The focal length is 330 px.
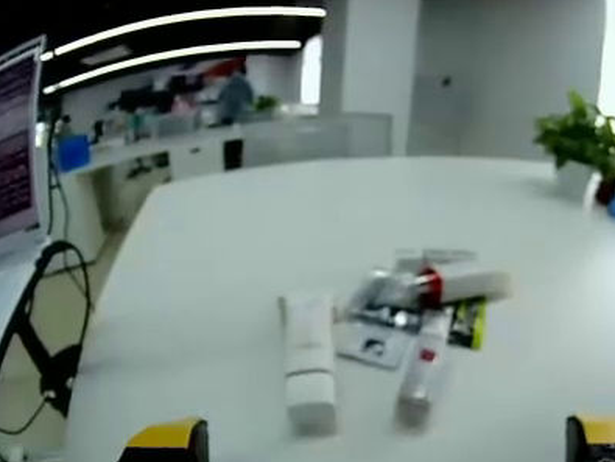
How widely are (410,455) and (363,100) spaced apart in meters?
2.837

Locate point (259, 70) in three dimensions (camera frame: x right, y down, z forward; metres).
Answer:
(-0.904, -2.658, 5.014)

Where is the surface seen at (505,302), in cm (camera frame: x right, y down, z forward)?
(25.0, 8.7, 35.9)

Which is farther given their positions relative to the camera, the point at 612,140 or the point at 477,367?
the point at 612,140

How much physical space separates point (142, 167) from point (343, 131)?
4107mm

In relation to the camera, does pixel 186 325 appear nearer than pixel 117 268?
Yes

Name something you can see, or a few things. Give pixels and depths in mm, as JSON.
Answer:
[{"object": "white bench", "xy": [237, 259], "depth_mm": 511}]

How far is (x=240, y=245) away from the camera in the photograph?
55.6 cm

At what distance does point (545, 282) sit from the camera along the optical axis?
393mm

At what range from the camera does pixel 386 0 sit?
7.542 ft

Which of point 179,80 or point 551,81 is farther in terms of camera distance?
point 179,80

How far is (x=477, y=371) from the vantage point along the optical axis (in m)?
0.262

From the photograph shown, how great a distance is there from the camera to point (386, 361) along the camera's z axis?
290 millimetres

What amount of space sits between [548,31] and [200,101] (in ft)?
14.372

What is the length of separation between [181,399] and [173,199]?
0.699m

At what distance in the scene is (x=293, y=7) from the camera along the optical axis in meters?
4.014

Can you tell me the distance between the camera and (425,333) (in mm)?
282

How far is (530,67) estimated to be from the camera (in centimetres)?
205.1
